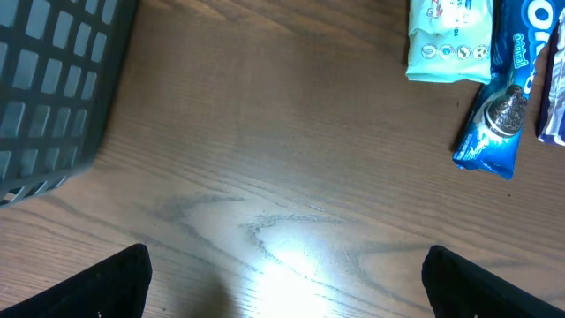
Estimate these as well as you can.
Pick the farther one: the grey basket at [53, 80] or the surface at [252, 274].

the surface at [252, 274]

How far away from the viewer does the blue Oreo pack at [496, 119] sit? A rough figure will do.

around 10 inches

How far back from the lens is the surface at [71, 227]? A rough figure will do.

around 13 inches

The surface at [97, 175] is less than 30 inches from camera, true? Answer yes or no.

yes

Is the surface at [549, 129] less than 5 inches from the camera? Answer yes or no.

no

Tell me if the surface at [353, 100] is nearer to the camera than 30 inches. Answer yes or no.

yes

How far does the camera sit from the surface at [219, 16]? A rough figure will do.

around 12 inches

